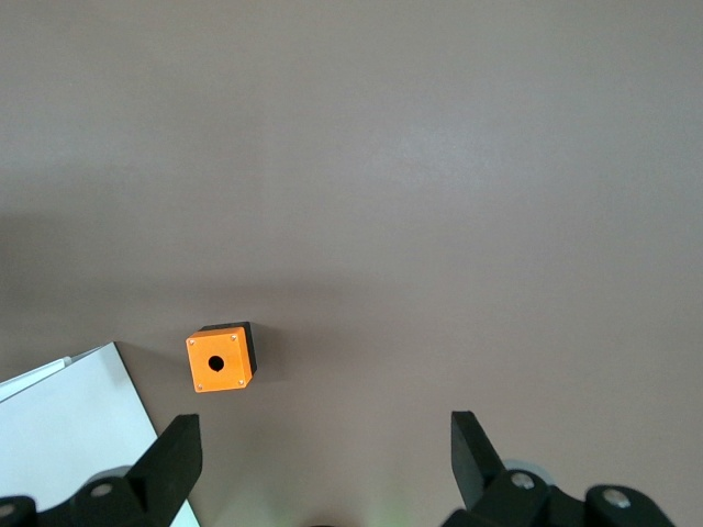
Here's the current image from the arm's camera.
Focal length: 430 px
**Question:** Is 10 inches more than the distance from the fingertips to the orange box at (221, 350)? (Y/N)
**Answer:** N

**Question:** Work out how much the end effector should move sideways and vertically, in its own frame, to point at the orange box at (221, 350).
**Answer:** 6.4 inches left; 3.9 inches down

